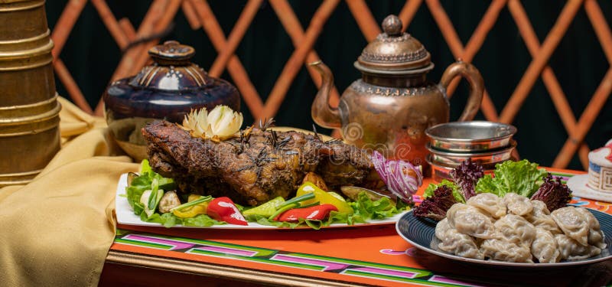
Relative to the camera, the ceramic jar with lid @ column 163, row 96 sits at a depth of 1.97 m.
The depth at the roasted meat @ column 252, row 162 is 1.72 m.
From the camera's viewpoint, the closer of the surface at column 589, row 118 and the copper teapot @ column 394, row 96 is the copper teapot @ column 394, row 96.
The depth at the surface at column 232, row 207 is 1.69 m.
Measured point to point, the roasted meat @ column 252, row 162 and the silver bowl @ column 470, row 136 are 0.37 m apart.
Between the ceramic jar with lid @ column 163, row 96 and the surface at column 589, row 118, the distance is 0.76 m.
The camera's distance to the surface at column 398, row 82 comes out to 1.92 m.
